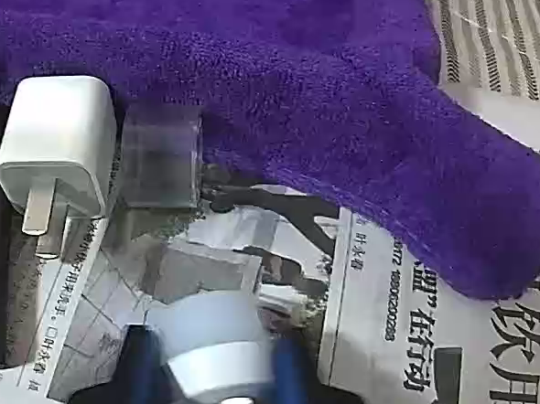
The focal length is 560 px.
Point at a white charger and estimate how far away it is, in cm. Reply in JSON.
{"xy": [54, 162], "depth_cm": 12.9}
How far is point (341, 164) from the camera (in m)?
0.138
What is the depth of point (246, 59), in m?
0.129
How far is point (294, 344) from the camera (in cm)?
10.9
